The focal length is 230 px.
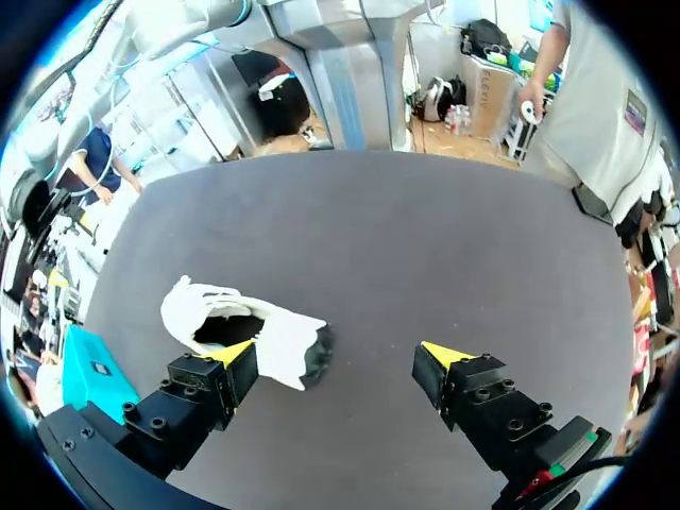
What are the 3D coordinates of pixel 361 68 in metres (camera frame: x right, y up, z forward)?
(0.068, 0.551, 0.469)

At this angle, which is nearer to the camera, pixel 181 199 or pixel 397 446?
pixel 397 446

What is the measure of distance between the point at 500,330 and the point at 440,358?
0.227 meters

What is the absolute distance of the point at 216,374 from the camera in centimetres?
6.5

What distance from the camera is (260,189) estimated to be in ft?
1.451

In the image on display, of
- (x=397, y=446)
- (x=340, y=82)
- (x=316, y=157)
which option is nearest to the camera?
(x=397, y=446)

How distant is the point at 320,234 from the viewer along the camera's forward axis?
35.2cm

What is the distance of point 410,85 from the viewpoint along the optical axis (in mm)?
1440

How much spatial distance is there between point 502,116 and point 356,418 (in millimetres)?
2127

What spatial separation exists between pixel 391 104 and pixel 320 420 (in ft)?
2.756

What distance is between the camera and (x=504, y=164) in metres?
1.286

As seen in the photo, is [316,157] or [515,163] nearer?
[316,157]

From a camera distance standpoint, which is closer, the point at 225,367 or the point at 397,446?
the point at 225,367

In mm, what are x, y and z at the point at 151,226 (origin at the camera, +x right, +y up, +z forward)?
(-580, 104, 515)

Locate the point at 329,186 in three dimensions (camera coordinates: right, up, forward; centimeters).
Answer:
(-1.5, 13.6, 39.9)

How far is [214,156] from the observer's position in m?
1.825

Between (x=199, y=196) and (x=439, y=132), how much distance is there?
188.1cm

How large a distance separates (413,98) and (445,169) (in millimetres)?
1818

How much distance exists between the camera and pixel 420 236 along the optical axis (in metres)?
0.314

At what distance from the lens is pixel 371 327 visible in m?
0.268

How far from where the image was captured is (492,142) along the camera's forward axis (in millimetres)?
1406

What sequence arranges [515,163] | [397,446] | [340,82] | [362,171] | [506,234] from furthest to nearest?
[515,163]
[340,82]
[362,171]
[506,234]
[397,446]

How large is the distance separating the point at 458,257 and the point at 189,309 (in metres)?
0.384
